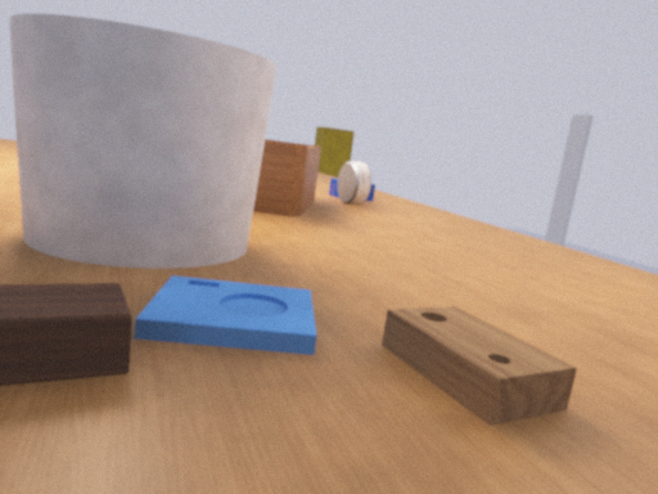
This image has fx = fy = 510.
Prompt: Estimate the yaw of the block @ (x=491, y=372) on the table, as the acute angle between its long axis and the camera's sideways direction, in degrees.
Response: Around 63°

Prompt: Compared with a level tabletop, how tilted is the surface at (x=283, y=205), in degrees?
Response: Around 90°

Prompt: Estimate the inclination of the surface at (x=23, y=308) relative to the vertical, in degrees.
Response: Around 90°

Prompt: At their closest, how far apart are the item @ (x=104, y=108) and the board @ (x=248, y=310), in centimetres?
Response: Around 5.9 centimetres

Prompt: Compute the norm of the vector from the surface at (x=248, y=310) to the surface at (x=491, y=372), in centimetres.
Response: Around 15.3 centimetres

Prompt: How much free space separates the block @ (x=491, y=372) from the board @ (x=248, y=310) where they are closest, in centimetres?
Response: Around 4.3 centimetres

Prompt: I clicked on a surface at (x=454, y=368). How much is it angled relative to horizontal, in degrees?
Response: Around 90°

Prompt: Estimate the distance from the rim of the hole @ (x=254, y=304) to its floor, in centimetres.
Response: Around 0.4 centimetres

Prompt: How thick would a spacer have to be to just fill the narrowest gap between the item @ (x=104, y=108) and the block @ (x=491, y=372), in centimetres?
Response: Around 19.1 centimetres

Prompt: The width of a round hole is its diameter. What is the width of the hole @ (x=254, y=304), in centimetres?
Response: Around 4.4 centimetres

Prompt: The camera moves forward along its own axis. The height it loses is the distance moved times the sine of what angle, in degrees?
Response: Around 12°

